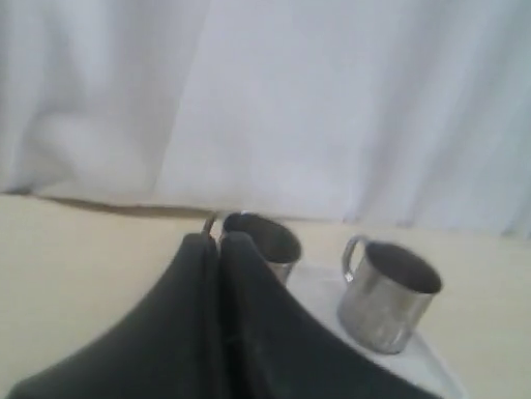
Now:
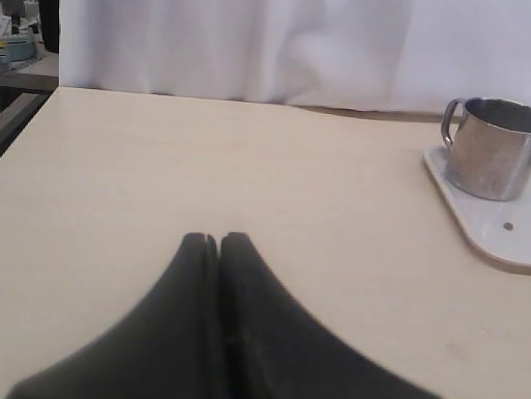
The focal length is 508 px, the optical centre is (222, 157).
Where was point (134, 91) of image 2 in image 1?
out of view
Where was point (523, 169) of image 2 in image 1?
hidden
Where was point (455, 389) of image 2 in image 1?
out of view
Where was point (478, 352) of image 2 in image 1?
out of view
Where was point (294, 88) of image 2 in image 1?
[43, 177]
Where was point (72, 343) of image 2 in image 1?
out of view
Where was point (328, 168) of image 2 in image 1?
[74, 292]
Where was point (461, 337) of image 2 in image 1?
out of view
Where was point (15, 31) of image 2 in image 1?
out of view
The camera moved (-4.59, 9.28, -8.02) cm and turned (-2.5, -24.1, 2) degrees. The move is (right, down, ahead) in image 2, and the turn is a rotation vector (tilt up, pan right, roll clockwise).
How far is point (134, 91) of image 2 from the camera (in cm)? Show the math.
Same point in image 1: out of view, so can't triangulate
Estimated depth ≈ 72.1 cm
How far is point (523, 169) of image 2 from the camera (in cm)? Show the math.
Same point in image 1: hidden, so can't triangulate
Estimated depth ≈ 50.7 cm
